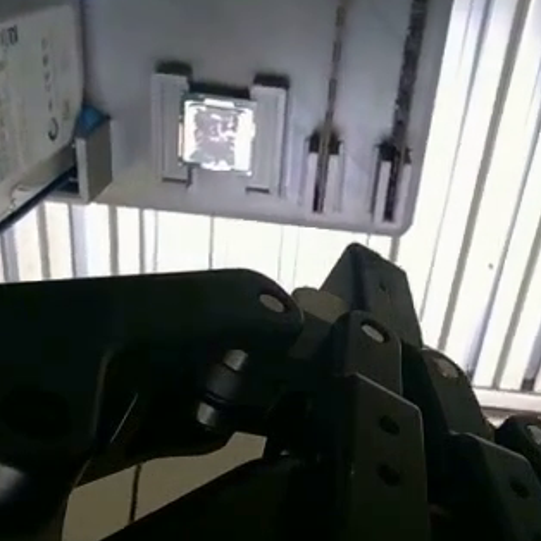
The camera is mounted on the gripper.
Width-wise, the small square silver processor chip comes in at 1.4 in.
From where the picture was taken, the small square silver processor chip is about 13.0 in away.
